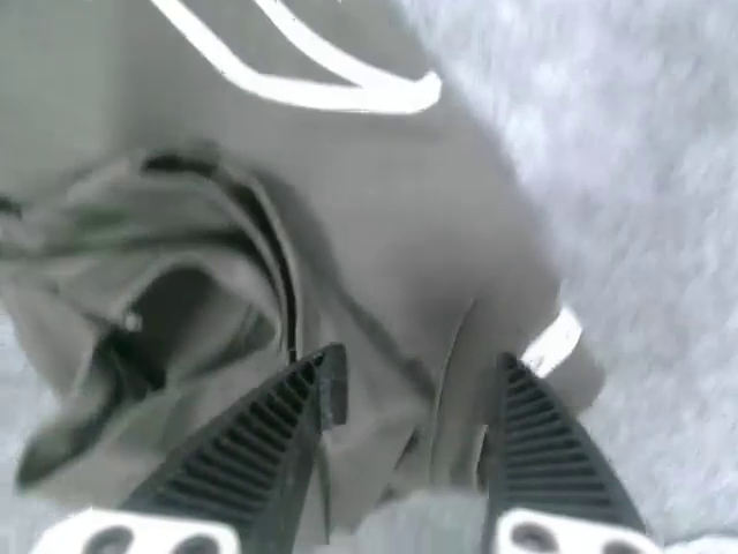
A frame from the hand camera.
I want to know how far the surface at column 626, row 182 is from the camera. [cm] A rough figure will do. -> 17
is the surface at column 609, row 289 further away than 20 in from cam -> no
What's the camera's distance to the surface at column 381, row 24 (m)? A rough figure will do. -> 0.15
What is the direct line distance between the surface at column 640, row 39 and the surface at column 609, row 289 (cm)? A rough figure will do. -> 8
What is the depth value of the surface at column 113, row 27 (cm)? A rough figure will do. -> 14
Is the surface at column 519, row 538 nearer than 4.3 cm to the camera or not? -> no
